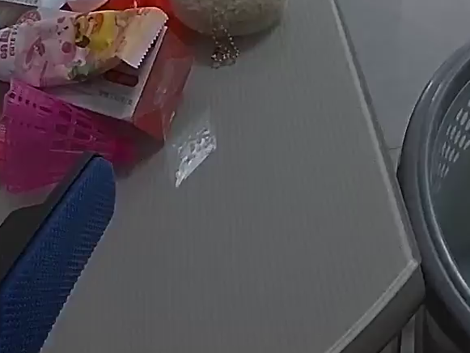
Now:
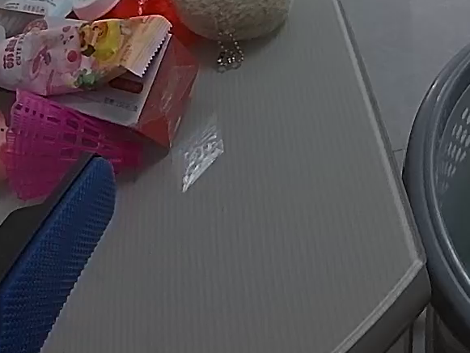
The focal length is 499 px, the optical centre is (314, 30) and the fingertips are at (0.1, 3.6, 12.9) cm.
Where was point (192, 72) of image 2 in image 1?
[186, 66]
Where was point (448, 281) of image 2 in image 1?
[442, 282]
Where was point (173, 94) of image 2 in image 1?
[168, 88]
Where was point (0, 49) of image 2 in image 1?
out of view
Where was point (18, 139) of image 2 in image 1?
[9, 129]
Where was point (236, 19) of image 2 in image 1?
[231, 15]
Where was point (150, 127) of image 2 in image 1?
[145, 120]
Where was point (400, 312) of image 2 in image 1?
[394, 314]
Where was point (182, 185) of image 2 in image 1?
[175, 180]
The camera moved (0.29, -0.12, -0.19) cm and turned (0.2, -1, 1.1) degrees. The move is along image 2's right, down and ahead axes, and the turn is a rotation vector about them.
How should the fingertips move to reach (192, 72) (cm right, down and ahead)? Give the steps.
Same point in image 1: (186, 66)
Lens distortion: small
Corrected for the turn = (186, 66) rotated by (-0.2, 1, -1.1) degrees = (196, 70)
Shift in x = 196 − 192 = 4 px, too small to triangulate
Depth ≈ 26.5 cm
Right of the camera = (x − centre x) × depth / focal length = (192 − 314) × 26.5 / 499 = -6.5 cm
Down from the camera = (y − centre y) × depth / focal length = (72 − 30) × 26.5 / 499 = 2.2 cm
From the fingertips = (right, down, depth) − fingertips = (-6.5, 2.2, 26.5) − (0.1, 3.6, 12.9) = (-6.6, -1.4, 13.6) cm
Between the fingers? no
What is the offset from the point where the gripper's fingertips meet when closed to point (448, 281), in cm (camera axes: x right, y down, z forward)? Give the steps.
Same point in image 1: (442, 282)
Lens distortion: too large to triangulate
Depth ≈ 19.3 cm
Right of the camera ≈ 5.9 cm
Down from the camera ≈ 11.0 cm
From the fingertips = (right, down, depth) − fingertips = (5.9, 11.0, 19.3) − (0.1, 3.6, 12.9) = (5.8, 7.4, 6.4) cm
Between the fingers? no
